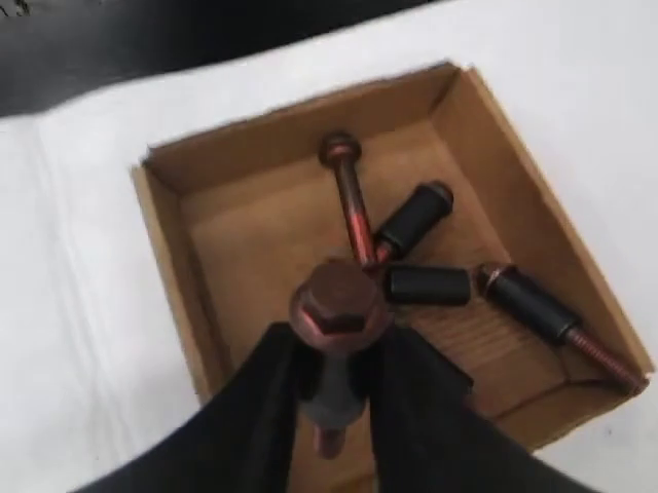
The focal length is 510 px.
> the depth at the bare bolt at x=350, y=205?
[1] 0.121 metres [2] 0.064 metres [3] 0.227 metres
3
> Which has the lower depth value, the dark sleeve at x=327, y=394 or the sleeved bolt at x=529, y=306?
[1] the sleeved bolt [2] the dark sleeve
2
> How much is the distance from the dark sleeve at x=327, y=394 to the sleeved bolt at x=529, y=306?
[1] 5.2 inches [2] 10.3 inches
1
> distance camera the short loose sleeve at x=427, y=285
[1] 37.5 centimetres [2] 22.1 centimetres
2
